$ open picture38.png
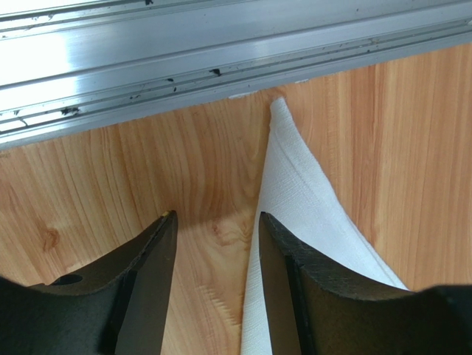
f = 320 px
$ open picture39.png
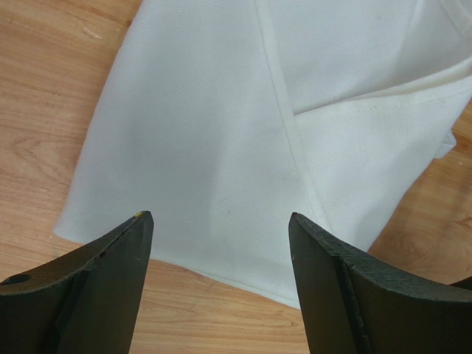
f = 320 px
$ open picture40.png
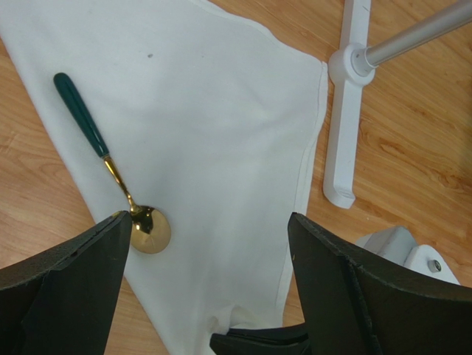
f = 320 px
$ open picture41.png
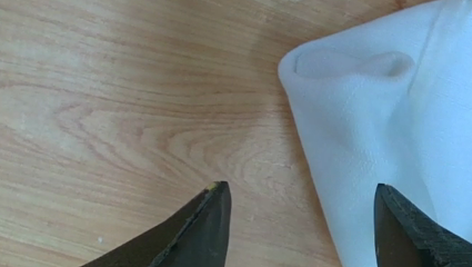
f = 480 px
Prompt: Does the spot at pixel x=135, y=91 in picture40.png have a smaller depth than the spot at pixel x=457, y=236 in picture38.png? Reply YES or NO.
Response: NO

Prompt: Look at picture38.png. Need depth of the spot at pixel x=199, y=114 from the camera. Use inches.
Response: Approximately 5.6 inches

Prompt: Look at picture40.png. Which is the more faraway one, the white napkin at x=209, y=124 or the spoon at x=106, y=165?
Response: The white napkin

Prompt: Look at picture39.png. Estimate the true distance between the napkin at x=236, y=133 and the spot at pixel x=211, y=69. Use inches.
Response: Approximately 1.6 inches

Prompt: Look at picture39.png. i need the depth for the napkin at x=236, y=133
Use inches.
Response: Approximately 7.9 inches

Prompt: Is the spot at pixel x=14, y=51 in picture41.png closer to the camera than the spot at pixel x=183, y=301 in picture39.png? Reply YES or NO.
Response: YES

